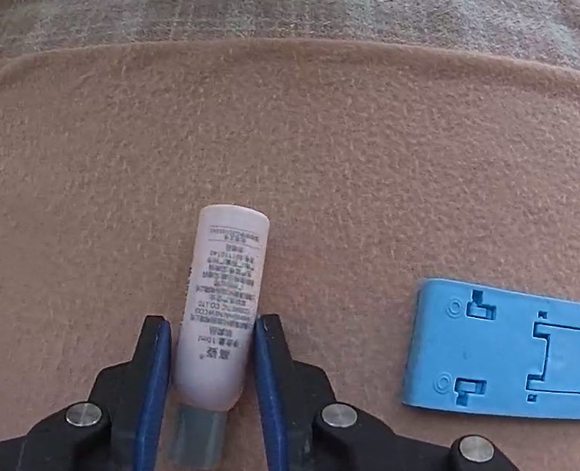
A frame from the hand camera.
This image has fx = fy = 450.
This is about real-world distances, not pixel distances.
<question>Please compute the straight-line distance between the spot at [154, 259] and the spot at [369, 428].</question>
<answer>Best guess: 8.7 centimeters.</answer>
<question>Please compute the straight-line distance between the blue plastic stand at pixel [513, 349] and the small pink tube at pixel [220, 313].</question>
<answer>Best guess: 8.6 centimeters.</answer>
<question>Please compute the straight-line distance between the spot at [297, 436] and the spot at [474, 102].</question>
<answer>Best guess: 12.9 centimeters.</answer>
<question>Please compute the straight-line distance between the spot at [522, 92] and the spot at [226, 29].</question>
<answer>Best guess: 11.9 centimeters.</answer>
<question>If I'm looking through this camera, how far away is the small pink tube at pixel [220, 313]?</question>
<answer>About 11.3 centimeters from the camera.</answer>
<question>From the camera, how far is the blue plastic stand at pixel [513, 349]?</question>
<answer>12.0 centimeters or so.</answer>
